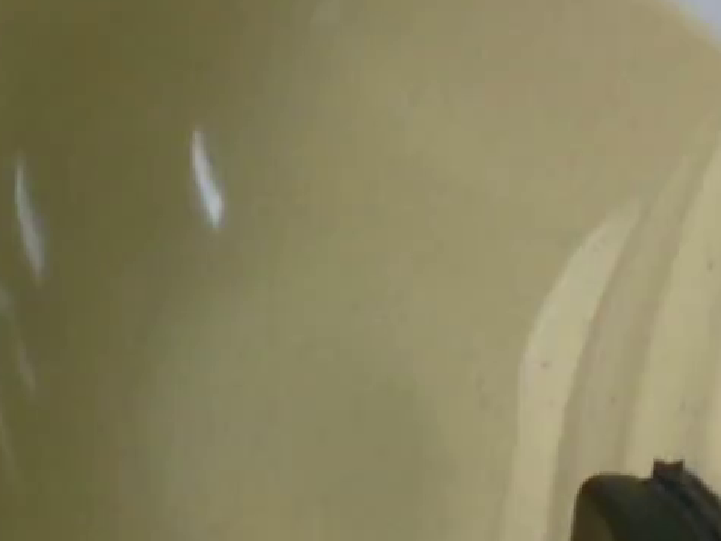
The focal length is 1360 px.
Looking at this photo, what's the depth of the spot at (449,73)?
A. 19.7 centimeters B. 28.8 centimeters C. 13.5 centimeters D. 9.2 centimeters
B. 28.8 centimeters
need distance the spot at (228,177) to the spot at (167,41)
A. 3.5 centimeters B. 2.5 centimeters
A. 3.5 centimeters
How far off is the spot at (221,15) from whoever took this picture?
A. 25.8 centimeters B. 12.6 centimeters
A. 25.8 centimeters
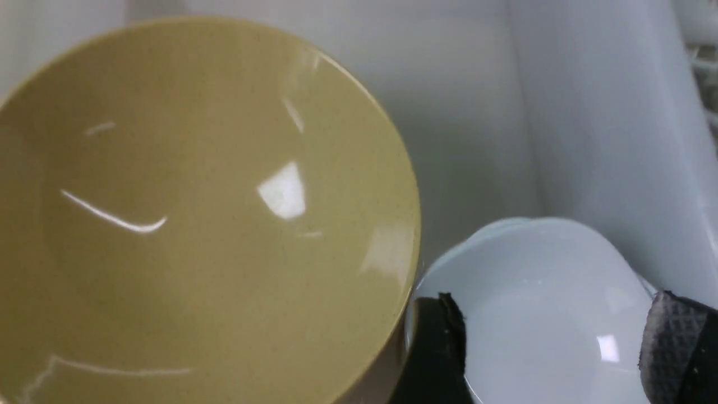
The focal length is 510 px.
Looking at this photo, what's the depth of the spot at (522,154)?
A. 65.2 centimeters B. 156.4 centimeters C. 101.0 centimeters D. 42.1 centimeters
D. 42.1 centimeters
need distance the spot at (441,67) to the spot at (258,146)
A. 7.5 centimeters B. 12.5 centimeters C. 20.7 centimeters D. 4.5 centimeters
C. 20.7 centimeters
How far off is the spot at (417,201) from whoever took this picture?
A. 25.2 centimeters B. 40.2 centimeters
A. 25.2 centimeters
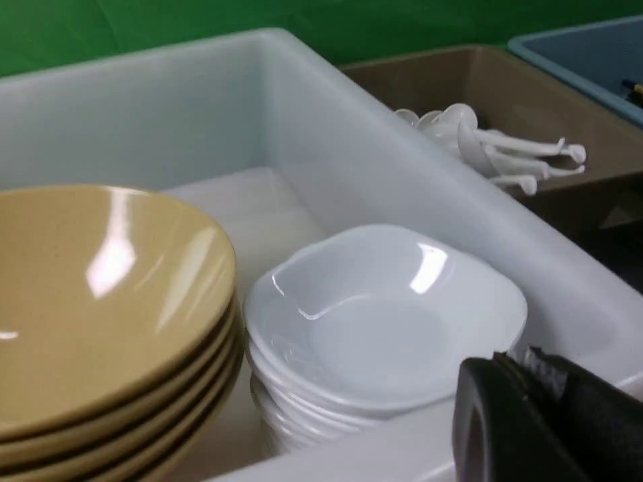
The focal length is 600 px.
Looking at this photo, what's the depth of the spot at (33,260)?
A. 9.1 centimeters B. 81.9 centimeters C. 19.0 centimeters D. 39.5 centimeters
D. 39.5 centimeters
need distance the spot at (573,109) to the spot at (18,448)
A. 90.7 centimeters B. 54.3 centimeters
B. 54.3 centimeters
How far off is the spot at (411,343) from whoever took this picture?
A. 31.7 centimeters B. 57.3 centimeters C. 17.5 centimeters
A. 31.7 centimeters
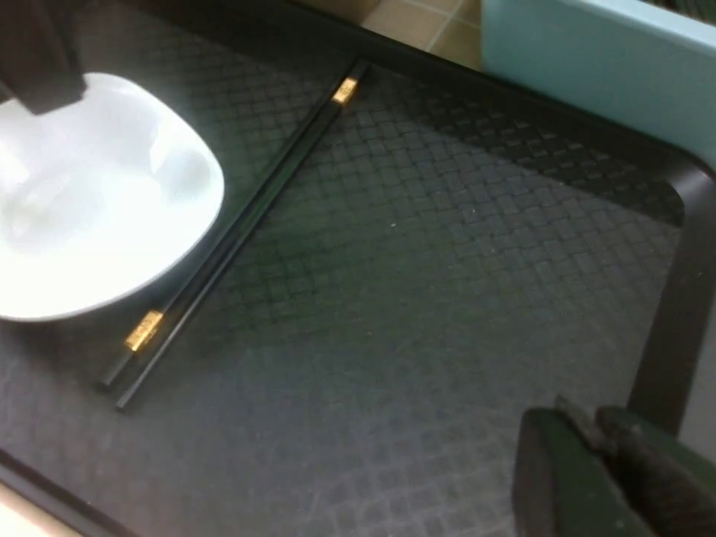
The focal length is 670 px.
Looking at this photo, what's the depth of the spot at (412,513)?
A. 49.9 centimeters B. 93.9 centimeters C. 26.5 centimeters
C. 26.5 centimeters
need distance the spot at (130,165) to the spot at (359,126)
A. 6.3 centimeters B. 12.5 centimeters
B. 12.5 centimeters
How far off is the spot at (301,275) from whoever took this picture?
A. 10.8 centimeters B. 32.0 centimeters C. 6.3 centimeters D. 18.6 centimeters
B. 32.0 centimeters
